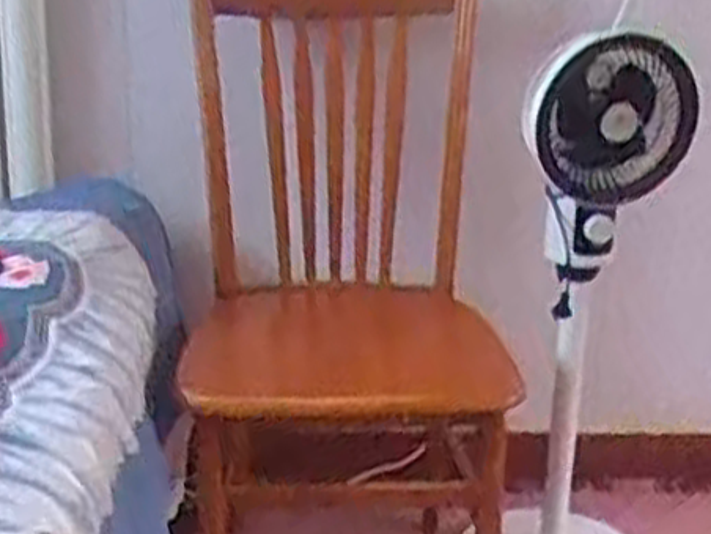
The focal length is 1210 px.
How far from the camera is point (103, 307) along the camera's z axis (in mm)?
1511

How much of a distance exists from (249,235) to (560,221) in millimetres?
1010

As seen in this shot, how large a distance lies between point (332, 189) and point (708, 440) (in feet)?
2.57

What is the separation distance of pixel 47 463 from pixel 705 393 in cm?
129.2

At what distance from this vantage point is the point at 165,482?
1716 millimetres

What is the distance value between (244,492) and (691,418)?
0.78 meters

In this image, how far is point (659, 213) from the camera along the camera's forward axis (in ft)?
6.39

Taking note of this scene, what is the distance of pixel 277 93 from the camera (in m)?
2.19

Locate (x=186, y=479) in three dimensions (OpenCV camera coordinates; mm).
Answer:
(-252, 316, 1777)

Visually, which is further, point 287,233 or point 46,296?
point 287,233

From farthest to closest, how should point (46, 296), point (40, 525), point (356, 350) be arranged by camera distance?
point (356, 350)
point (46, 296)
point (40, 525)

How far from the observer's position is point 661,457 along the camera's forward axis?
6.610 ft

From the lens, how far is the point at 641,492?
1.98 m

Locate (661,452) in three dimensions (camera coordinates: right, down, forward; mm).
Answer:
(507, 308, 2019)

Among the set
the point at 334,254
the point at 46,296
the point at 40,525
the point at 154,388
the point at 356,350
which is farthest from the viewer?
the point at 334,254

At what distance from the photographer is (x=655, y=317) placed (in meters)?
2.00

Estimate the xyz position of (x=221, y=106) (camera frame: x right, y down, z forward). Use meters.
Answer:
(-0.264, -0.315, 2.369)

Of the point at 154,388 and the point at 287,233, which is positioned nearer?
the point at 154,388

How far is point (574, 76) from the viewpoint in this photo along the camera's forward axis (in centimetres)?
150.9

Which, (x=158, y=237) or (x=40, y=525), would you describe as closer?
(x=40, y=525)

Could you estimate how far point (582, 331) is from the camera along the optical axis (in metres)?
1.89

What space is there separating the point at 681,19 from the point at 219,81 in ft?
2.75

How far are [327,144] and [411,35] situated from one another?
1.030ft
